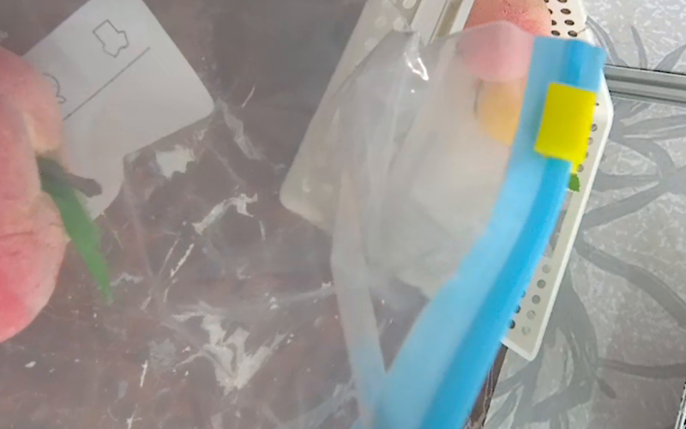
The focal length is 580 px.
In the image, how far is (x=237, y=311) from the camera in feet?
1.143

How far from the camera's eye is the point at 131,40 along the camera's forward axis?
255mm

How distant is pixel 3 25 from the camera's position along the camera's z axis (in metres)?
0.218

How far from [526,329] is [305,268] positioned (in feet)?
0.883

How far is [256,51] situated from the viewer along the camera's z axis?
0.308 meters

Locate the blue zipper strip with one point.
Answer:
(473, 277)

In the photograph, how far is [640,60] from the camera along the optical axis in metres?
0.775

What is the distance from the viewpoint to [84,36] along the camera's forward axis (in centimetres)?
24.0

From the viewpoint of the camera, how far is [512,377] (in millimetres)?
803

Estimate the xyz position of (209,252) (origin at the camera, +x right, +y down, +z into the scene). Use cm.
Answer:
(-6.9, 1.7, 32.1)

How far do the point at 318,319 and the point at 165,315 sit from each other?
126 millimetres

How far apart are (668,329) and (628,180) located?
0.195 meters

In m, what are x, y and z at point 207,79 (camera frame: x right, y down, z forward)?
(-0.066, -0.064, 0.290)

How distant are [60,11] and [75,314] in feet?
0.401

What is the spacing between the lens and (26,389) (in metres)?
0.265

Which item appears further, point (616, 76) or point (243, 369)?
point (616, 76)

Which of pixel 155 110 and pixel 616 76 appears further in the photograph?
pixel 616 76

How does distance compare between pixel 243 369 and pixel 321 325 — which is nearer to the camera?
pixel 243 369
